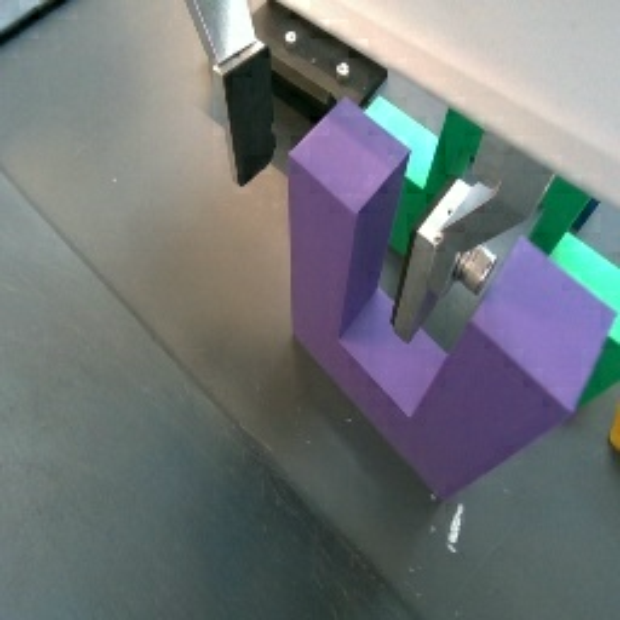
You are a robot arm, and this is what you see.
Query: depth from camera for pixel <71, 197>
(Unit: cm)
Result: 25.2 cm
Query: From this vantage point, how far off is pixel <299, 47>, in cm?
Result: 30.1 cm
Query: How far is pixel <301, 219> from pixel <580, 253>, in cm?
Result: 13.8 cm
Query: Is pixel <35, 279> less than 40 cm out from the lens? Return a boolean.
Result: True
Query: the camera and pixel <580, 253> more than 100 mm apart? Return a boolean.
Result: True
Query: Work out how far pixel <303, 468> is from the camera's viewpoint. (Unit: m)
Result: 0.186 m
